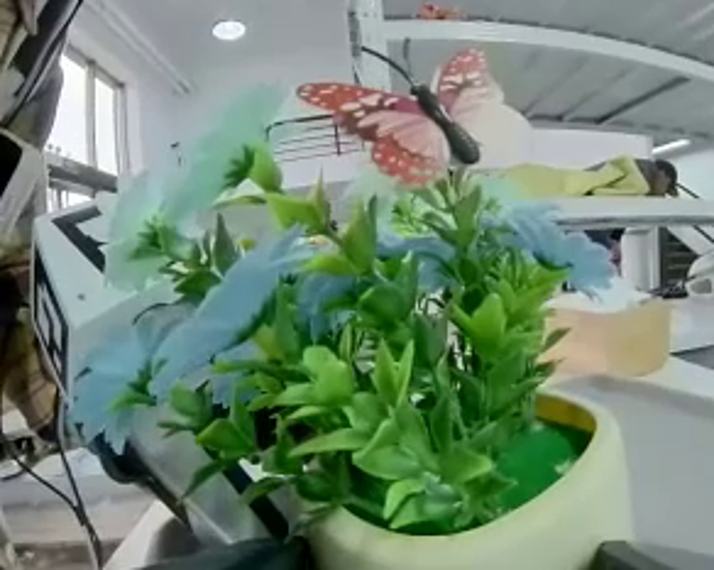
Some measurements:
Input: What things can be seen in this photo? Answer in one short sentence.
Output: A potted artificial plant with blue and pale green flowers, a red and pink butterfly decoration, a window, a ceiling light, cables, a yellow cloth and some white equipment.
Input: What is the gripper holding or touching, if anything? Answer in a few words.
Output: Possibly the pot, but it's unclear.
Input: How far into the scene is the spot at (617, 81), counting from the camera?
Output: 943 mm
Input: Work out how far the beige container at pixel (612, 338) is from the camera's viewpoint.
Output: 328 mm
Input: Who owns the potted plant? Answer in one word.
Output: Unknown
